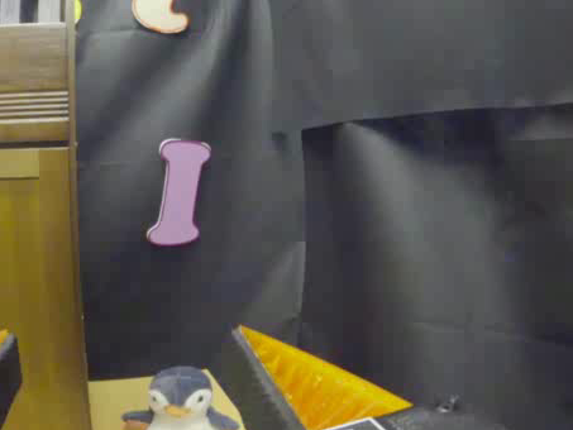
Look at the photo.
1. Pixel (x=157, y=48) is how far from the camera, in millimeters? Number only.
912
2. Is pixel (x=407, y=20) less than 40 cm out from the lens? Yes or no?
No
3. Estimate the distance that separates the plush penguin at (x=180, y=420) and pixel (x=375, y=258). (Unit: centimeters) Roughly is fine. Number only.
48
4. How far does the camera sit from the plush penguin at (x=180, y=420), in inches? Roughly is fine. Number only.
22
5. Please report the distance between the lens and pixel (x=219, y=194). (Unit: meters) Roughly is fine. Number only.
1.03
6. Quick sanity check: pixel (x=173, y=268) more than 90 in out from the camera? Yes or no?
No
